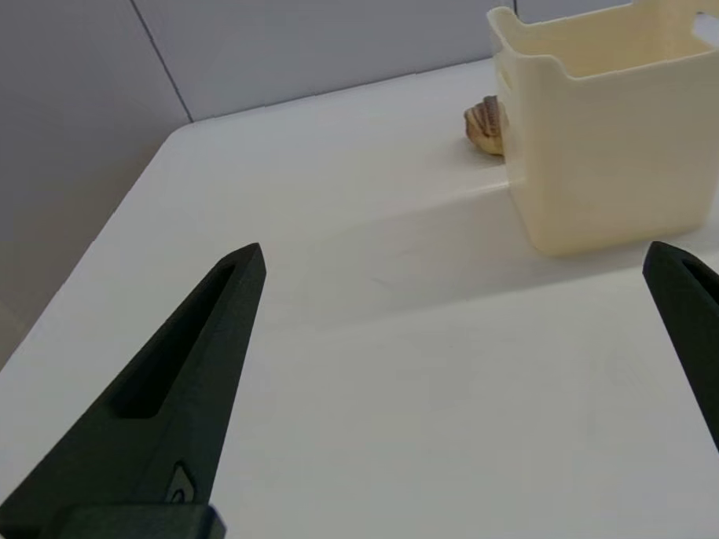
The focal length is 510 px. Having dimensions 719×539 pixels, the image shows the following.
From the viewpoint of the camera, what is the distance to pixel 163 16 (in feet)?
1.883

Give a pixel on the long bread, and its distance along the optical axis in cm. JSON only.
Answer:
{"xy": [485, 125], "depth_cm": 39.1}

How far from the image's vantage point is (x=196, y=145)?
0.593 metres

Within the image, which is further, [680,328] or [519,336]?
[519,336]

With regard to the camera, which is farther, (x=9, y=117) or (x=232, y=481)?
(x=9, y=117)

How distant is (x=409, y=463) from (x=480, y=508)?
38 millimetres

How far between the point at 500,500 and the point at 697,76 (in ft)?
0.708

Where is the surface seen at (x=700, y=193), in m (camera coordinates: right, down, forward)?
(0.195, -0.044, 0.267)

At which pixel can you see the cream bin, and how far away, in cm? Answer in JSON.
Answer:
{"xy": [620, 155], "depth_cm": 25.3}

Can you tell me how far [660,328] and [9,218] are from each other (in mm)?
760

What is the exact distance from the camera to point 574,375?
0.234 metres

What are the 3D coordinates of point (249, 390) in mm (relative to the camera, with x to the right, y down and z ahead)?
(-59, 67, 287)

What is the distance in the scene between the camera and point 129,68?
0.594m

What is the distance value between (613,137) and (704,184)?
6.9 cm

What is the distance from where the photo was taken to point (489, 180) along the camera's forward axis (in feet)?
1.270

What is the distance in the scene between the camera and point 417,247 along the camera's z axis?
0.345 meters

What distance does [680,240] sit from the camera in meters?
0.283

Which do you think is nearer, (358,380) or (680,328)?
(680,328)

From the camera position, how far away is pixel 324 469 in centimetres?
23.6
